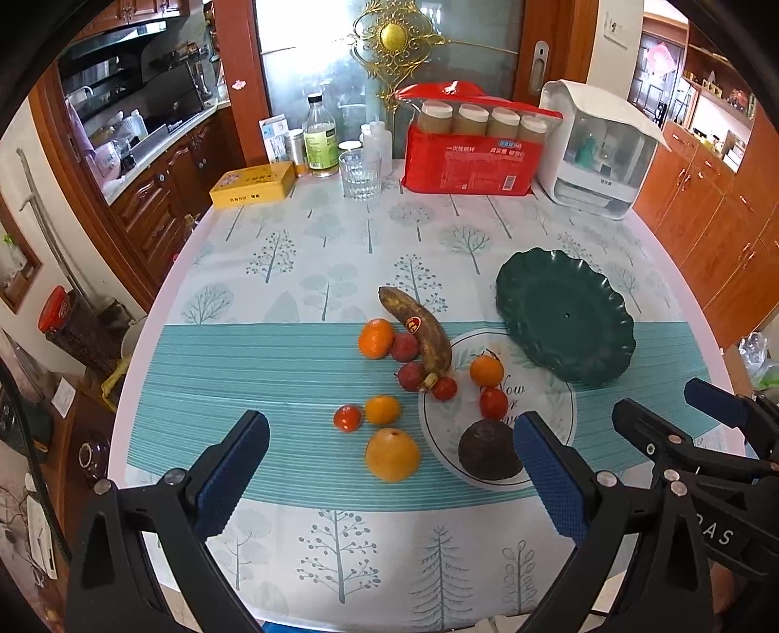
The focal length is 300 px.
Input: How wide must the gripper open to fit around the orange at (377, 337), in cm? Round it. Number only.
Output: 4
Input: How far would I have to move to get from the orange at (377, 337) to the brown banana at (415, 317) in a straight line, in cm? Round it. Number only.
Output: 5
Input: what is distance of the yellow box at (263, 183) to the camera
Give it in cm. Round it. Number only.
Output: 53
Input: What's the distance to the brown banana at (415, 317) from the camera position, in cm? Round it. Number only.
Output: 35
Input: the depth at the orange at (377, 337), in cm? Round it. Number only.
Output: 33
